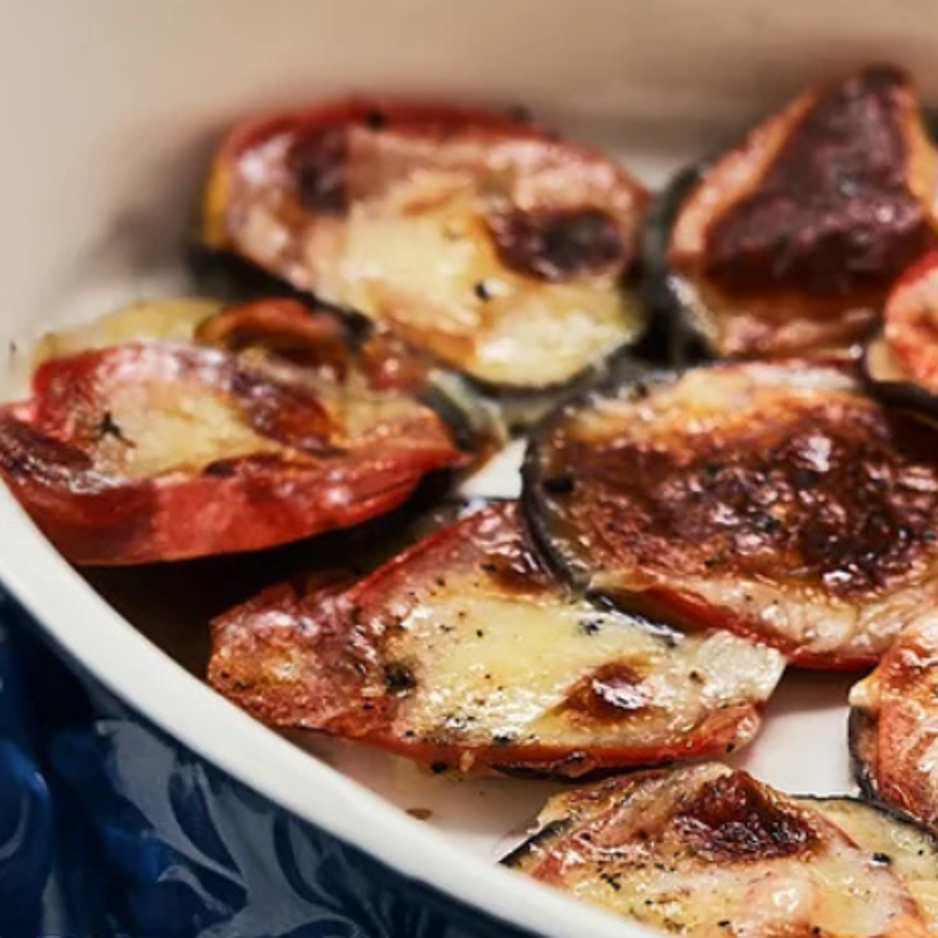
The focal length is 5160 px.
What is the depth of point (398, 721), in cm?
60.8
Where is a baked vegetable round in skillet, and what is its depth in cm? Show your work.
Position in the image: (488, 664)
Edges: (216, 634), (772, 691)
Span in the image = sqrt((772 - 216)^2 + (691 - 634)^2) = 559 px
Actual span ≈ 6.7 cm
Distance from the camera = focal length * actual span / span in the image = 5160 * 6.7 / 559 = 61.8 cm
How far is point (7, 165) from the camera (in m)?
0.656
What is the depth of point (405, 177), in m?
0.697
